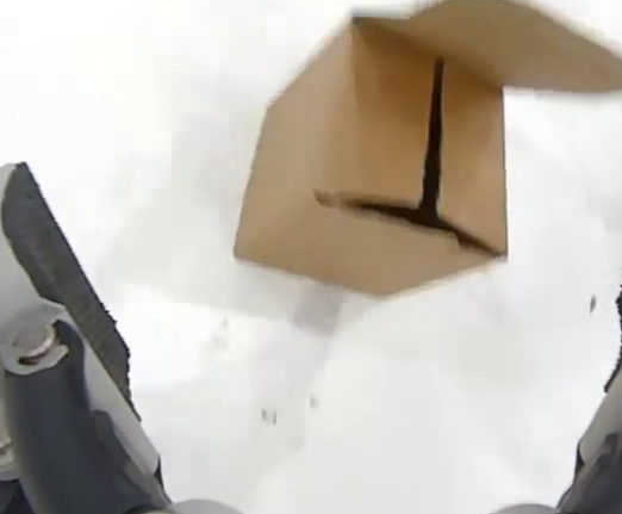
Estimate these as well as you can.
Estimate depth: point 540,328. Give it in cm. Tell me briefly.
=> The distance between the lens and point 540,328 is 32.4 cm.
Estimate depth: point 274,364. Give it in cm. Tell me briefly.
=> The distance between the lens and point 274,364 is 24.8 cm.
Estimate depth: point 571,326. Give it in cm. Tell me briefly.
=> The distance between the lens and point 571,326 is 33.6 cm.
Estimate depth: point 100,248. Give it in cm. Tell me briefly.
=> The distance between the lens and point 100,248 is 22.6 cm.
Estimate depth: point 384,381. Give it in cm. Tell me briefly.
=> The distance between the lens and point 384,381 is 27.0 cm.
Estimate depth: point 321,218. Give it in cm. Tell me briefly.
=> The distance between the lens and point 321,218 is 20.0 cm.
